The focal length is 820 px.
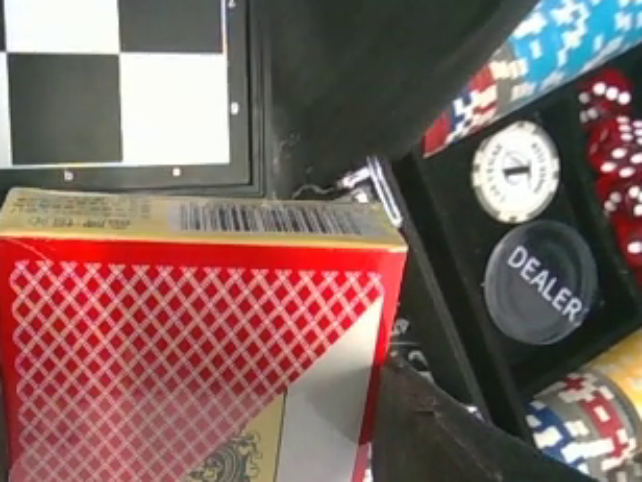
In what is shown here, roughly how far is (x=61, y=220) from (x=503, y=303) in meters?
0.243

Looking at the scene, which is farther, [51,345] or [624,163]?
[624,163]

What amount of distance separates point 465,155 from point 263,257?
0.216 m

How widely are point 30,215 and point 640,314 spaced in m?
0.285

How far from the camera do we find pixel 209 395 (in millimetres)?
134

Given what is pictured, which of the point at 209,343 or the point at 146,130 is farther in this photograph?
the point at 146,130

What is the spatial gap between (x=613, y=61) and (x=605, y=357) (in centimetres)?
11.5

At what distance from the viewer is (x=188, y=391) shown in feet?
0.438

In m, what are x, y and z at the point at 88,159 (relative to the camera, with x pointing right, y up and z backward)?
(-0.075, 0.026, -0.256)

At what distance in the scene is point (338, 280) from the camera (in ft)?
0.426

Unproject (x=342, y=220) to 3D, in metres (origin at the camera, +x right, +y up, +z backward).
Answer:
(0.003, 0.003, -0.137)

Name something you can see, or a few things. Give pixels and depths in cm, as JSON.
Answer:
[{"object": "DEALER button", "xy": [545, 282], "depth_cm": 34.3}, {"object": "red card deck", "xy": [159, 345], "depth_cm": 12.9}]

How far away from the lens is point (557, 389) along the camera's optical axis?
0.328 m

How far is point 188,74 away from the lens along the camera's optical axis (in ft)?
0.879

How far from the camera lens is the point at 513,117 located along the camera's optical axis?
33.6 centimetres

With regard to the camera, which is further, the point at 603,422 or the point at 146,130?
the point at 603,422

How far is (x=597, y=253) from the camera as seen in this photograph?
1.157ft

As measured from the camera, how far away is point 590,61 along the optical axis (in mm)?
309
